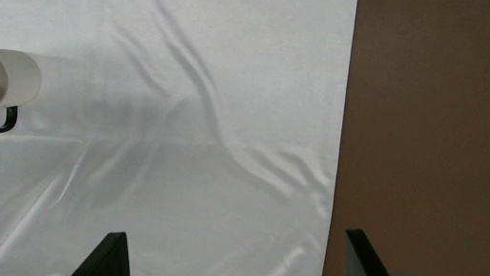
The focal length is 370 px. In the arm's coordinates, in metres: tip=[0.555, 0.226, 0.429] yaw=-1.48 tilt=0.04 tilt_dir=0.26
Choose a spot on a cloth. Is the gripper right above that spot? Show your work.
Cloth: at (180, 128)
Going straight down, the gripper lands at: (254, 117)
Error right in the image ≈ -0.119 m
Error up in the image ≈ -0.016 m
Image right, in the arm's axes = (cos(yaw), sin(yaw)) = (cos(-1.48), sin(-1.48)) = (0.091, -0.996)
Image up, in the arm's axes = (-sin(yaw), cos(yaw)) = (0.996, 0.091)
Move = error right * image right + error up * image up = -0.119 * (0.091, -0.996) + (-0.016) * (0.996, 0.091) = (-0.027, 0.117) m
Target = tip + move = (0.555, 0.226) + (-0.027, 0.117) = (0.528, 0.343) m
Length of the move = sqrt((-0.027)^2 + 0.117^2) = 0.120 m
Lined up (within 0.02 m)? 0.120 >= 0.02, so no
